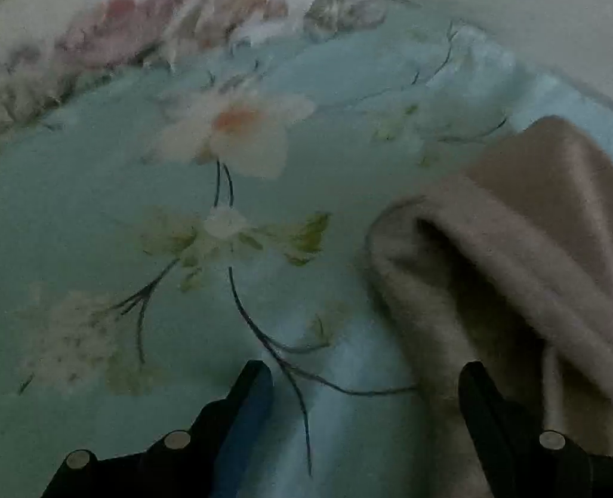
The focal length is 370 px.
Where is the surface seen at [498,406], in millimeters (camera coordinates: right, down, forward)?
(47, 40, 77)

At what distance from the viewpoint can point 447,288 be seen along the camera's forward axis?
0.422 ft

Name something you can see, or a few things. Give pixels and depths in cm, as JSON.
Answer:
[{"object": "teal sheet", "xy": [74, 241], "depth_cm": 14.0}]

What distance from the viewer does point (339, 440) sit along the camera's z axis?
10.3 centimetres

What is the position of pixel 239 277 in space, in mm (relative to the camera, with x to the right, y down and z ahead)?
(-26, 11, 138)

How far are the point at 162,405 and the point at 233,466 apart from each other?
0.039 meters

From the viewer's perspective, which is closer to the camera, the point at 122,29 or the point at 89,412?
the point at 89,412

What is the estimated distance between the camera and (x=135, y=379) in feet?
0.354

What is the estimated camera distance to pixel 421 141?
0.667ft

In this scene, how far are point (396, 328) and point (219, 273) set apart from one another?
0.228 feet

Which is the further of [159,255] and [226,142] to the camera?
[226,142]

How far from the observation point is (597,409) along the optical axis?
0.096 m

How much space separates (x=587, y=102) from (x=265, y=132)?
0.324 m

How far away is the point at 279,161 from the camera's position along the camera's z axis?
7.25 inches

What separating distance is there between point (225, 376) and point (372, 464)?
54 mm

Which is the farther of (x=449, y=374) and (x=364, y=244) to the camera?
(x=364, y=244)

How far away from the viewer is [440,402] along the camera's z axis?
10.8 cm

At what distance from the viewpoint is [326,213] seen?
16.3 cm
